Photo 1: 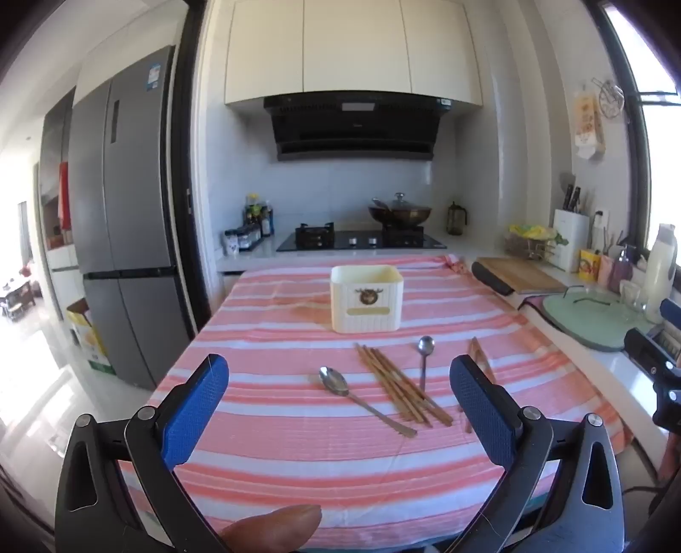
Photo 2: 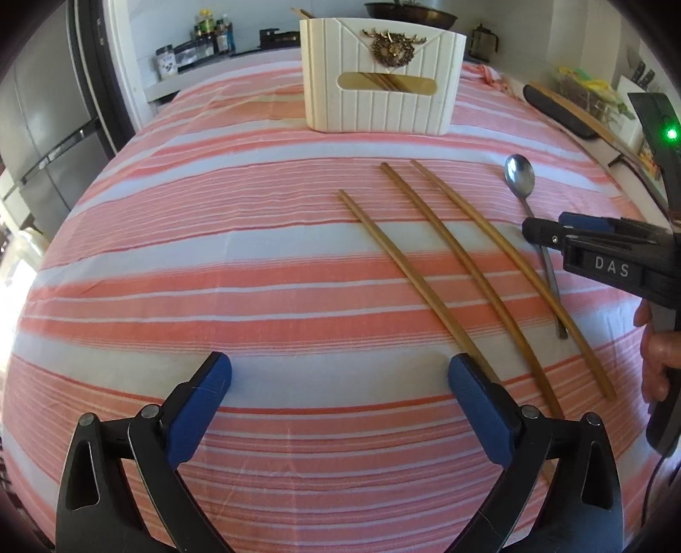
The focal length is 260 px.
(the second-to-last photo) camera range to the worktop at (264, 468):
26.8 cm
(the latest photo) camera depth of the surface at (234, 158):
20.9 cm
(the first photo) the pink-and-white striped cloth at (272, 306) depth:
72.1 cm
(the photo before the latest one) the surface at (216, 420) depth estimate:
34.0 cm
